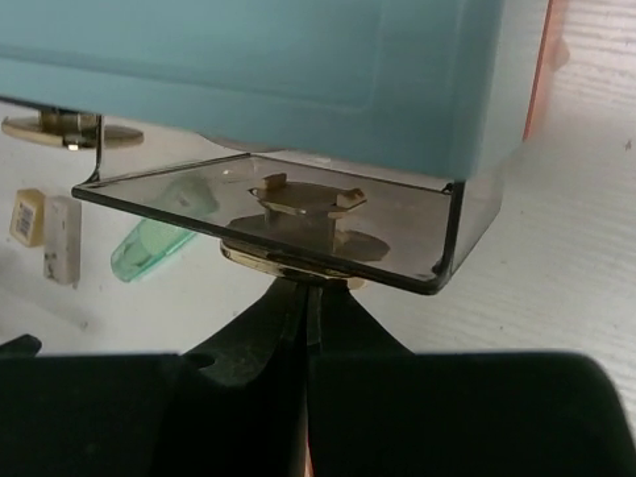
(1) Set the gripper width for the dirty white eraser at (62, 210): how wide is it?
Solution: 22 mm
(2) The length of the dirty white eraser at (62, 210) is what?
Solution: 56 mm
